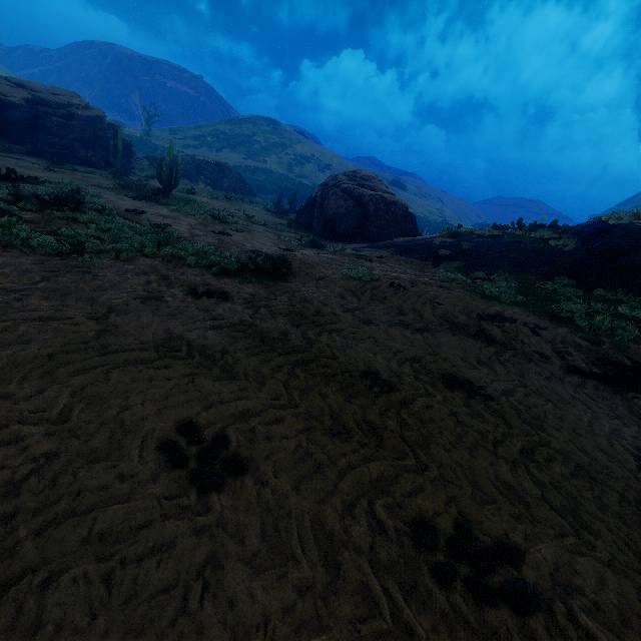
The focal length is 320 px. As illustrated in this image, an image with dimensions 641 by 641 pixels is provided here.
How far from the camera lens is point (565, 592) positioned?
2.26 metres

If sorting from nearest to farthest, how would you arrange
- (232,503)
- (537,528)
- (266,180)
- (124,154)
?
(232,503) → (537,528) → (124,154) → (266,180)

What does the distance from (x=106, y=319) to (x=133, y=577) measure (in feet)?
10.8

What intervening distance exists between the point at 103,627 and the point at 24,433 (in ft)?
5.02

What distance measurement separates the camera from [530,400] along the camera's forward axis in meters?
4.72

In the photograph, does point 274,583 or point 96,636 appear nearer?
point 96,636

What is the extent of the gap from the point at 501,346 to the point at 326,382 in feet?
13.7

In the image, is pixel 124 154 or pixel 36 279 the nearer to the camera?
pixel 36 279

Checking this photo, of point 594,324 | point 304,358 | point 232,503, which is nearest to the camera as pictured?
point 232,503

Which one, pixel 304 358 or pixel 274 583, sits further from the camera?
pixel 304 358

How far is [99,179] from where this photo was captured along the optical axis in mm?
18281

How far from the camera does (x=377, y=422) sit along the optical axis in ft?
11.5

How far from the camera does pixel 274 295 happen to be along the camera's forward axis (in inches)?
262

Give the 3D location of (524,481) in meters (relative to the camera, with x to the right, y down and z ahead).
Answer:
(2.01, 1.59, 3.17)

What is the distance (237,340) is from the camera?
14.7 ft

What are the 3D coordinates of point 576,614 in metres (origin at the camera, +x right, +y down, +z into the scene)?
(1.69, 1.94, 2.12)

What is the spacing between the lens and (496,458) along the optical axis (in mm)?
3420

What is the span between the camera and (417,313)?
7.02m

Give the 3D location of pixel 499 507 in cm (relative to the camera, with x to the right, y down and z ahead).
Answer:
(157, 164, 281)

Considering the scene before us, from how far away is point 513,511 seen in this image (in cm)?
279

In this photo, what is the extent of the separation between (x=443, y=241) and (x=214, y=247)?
8.81m

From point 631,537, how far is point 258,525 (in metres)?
3.31

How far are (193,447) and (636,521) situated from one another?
4.16 m
